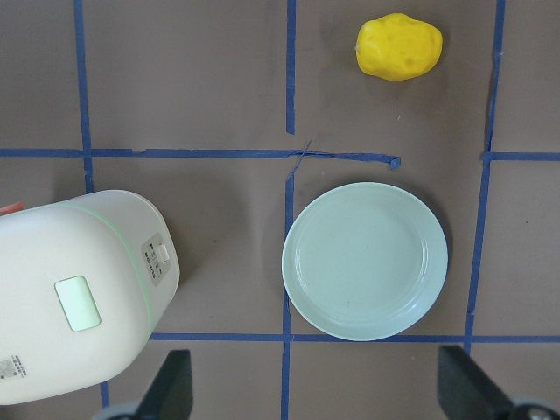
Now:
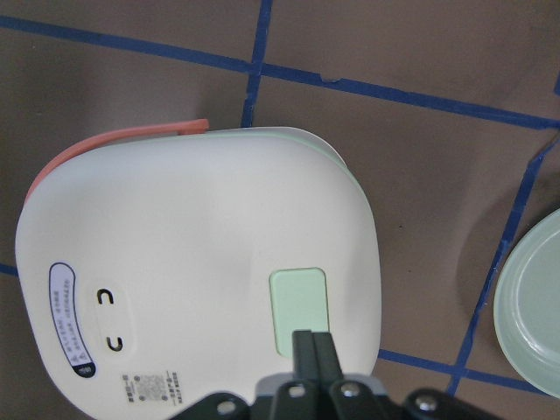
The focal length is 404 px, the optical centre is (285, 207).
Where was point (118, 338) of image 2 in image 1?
out of view
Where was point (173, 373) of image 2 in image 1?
[16, 356]
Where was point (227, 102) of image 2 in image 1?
[72, 179]
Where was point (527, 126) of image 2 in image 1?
[276, 157]
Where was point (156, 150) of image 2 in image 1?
out of view
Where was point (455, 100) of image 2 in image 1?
[225, 149]
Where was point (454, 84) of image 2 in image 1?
[221, 139]
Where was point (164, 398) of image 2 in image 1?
[15, 374]
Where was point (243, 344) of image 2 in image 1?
[50, 329]
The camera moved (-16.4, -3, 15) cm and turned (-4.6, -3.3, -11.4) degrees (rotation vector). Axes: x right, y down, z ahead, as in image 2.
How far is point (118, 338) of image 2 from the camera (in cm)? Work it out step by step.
Same point in image 1: out of view, so can't triangulate
Depth by eye ~ 19.7 cm
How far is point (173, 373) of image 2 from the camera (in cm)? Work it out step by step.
Same point in image 1: (16, 356)
Lens distortion: small
Corrected for the turn = (16, 356) rotated by (4.6, 3.3, 11.4) degrees = (34, 266)
Shift in x = 34 - 173 = -139 px
Pixels from centre = 34 - 285 = -251 px
Depth = (focal length * move right - pixels from centre * move ahead) / shift = (404 * (-16.4) - (-251) * 15) / (-139) = (-6625.6 - (-3765)) / (-139) = -2860.6 / (-139) = 20.6 cm
